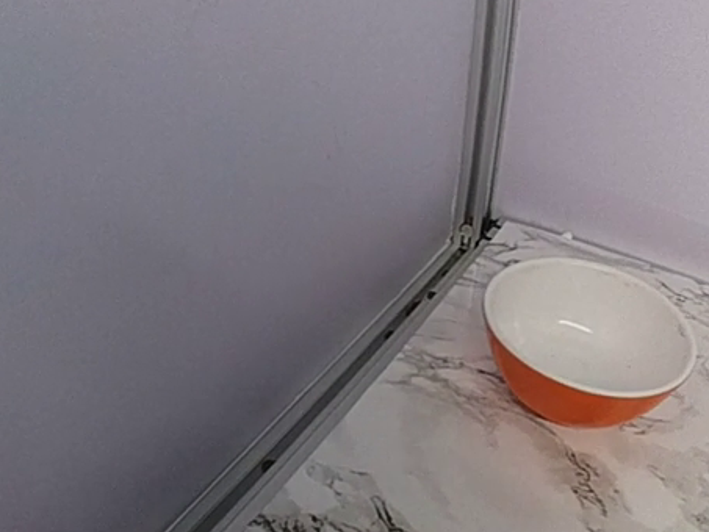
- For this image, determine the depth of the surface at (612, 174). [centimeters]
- Depth: 43.7 cm.
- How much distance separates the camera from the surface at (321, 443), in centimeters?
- The depth is 25.7 cm.
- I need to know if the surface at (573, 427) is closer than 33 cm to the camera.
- Yes
